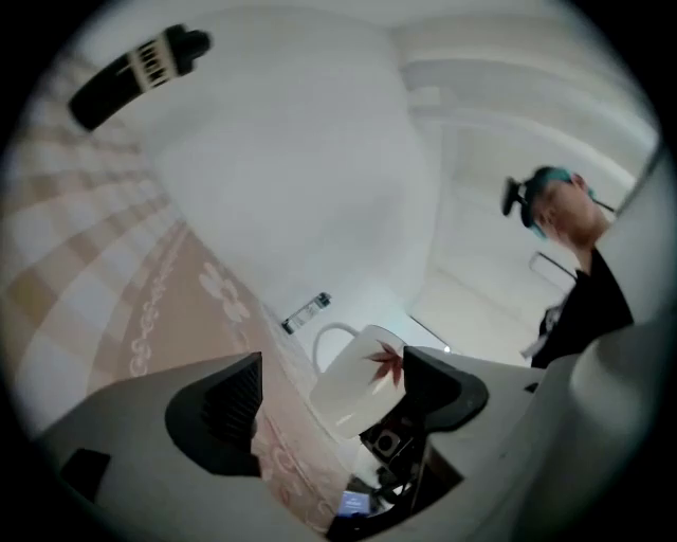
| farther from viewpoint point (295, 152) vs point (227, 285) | point (295, 152) |
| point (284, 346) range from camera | 46.9 centimeters |
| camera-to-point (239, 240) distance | 45.5 centimeters |
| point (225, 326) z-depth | 23.7 centimeters |
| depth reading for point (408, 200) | 99.0 centimeters |
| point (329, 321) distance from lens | 101.9 centimeters |
